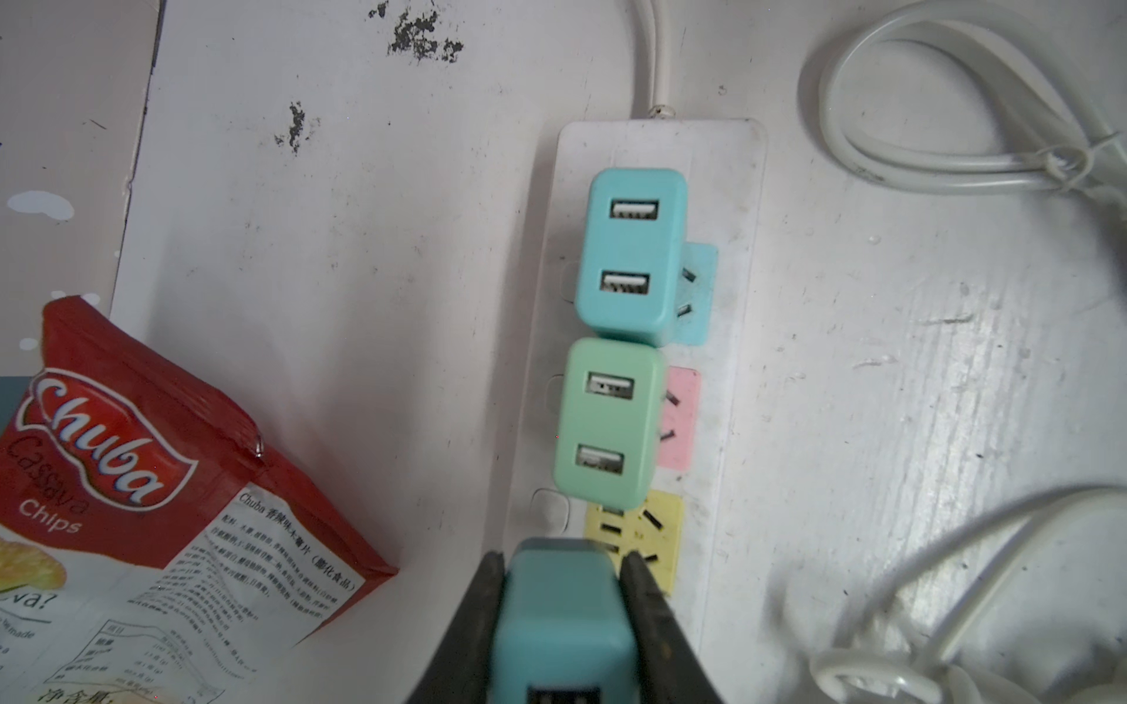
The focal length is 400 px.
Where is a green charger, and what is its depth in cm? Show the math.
Location: (609, 420)
Opposite edges: (559, 418), (659, 431)
Span in pixels = √((659 − 559)² + (431 − 418)²) = 101 px
True span ≈ 2.6 cm
Distance from the camera = focal length × true span ÷ span in pixels = 400 × 2.6 ÷ 101 = 10.3 cm
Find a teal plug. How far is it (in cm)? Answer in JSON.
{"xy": [564, 628], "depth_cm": 6.8}
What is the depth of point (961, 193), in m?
0.145
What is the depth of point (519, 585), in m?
0.079
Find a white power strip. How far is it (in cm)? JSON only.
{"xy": [738, 182], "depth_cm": 13.9}
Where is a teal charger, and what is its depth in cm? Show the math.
Location: (631, 256)
Opposite edges: (582, 251), (685, 259)
Span in pixels = √((685 − 582)² + (259 − 251)²) = 103 px
True span ≈ 2.6 cm
Distance from the camera = focal length × true span ÷ span in pixels = 400 × 2.6 ÷ 103 = 10.1 cm
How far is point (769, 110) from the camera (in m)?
0.165
